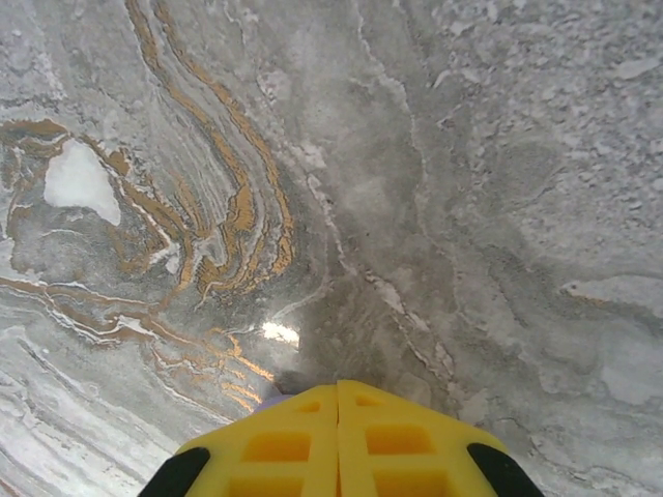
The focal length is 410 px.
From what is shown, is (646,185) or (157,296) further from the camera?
(157,296)

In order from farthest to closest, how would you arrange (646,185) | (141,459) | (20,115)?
(141,459)
(20,115)
(646,185)

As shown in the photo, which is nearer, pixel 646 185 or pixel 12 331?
pixel 646 185

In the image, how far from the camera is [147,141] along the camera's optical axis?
8.9 centimetres

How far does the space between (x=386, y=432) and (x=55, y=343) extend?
9.6 cm

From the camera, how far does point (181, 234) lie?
9.3 cm

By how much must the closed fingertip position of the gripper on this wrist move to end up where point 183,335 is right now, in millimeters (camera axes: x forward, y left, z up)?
(8, 38, 14)

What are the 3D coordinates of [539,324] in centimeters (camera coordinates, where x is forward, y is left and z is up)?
(8.1, -4.2, -1.5)

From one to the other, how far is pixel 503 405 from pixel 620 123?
0.197ft

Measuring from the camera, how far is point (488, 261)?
80mm

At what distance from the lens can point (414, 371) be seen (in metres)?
0.090

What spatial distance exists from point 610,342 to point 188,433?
0.341 ft

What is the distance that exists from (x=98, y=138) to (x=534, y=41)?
9.1cm

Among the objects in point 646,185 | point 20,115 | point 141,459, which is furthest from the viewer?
point 141,459

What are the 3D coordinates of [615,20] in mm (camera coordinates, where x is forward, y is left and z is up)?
(66, -46, 37)

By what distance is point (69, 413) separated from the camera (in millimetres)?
117

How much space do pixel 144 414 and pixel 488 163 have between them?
0.108 meters

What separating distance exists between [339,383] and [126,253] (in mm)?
60

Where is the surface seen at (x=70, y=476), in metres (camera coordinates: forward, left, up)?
(0.125, 0.081, -0.071)

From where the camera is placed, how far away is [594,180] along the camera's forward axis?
0.072 metres

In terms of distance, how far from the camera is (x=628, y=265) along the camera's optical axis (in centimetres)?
7.5

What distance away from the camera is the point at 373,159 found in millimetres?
80

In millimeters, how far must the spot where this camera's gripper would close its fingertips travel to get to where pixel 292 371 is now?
13

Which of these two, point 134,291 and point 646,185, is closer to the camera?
point 646,185

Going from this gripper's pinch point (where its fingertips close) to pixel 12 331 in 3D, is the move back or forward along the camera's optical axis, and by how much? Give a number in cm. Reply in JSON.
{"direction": "forward", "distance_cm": 2.0}

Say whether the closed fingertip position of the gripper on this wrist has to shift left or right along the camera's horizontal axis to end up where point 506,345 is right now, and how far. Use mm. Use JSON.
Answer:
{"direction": "right", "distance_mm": 35}

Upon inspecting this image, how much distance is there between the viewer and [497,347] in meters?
0.085
